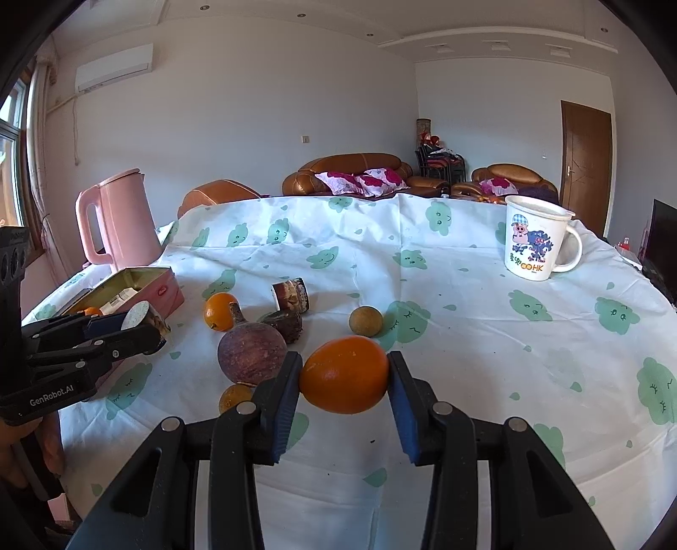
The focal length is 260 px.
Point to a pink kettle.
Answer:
(116, 220)

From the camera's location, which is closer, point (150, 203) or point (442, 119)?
point (150, 203)

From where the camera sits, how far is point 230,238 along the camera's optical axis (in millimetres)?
476

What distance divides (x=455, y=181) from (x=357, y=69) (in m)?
2.297

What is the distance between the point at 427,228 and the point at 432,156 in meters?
3.955

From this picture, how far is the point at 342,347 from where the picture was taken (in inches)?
4.19

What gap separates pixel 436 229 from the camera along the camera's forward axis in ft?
1.275

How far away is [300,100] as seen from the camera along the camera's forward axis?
241.7 cm

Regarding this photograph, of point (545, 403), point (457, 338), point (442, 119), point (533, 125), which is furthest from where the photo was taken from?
point (442, 119)

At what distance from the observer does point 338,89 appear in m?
2.653

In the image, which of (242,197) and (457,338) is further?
(242,197)

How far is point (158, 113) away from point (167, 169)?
1.967ft

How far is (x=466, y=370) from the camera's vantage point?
0.564 feet

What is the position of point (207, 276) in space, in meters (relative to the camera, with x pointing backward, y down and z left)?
(-0.348, -0.023, 0.199)

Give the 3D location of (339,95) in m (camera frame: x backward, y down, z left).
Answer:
(-2.714, -2.576, 0.021)

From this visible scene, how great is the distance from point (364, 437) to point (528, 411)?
0.114 metres

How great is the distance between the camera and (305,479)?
0.375 ft

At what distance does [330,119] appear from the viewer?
9.066ft
